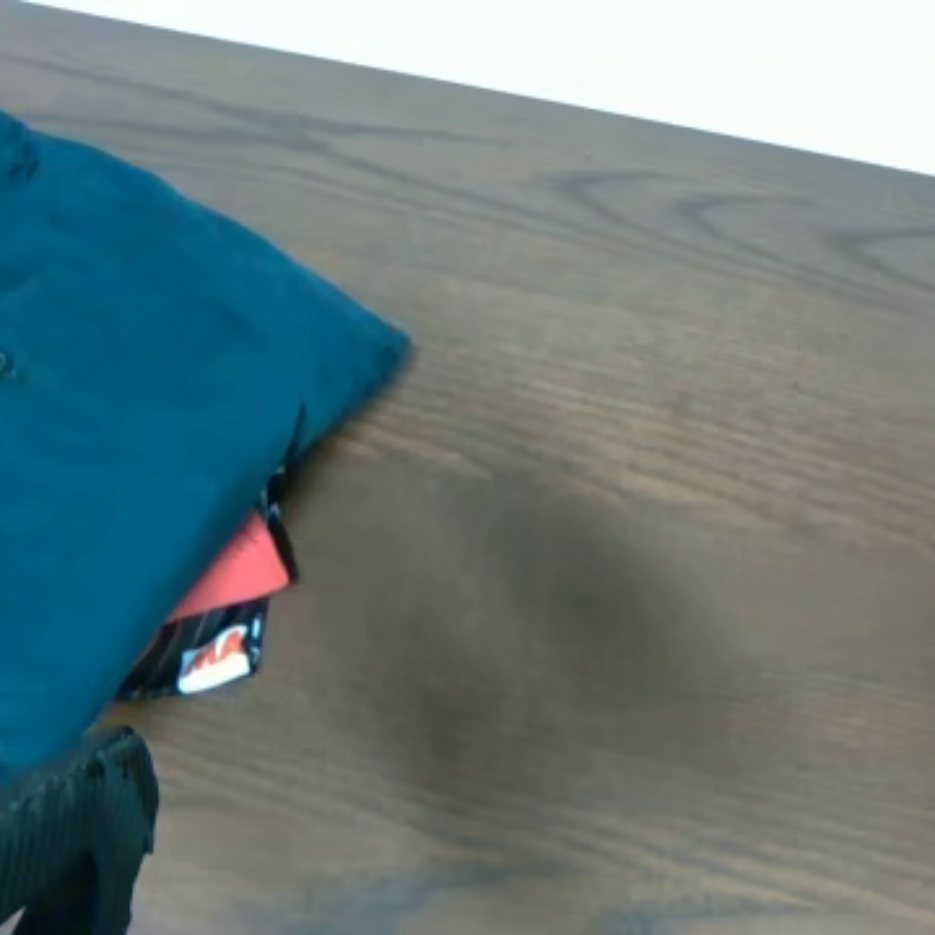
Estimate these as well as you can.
Prompt: The gripper needs to line up with the navy cloth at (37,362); what side-to-side move does that take?
Response: left 21.0 cm

Prompt: With 17 cm more along my pointing direction, would I still be short of the navy cloth? Yes or no?
Response: yes

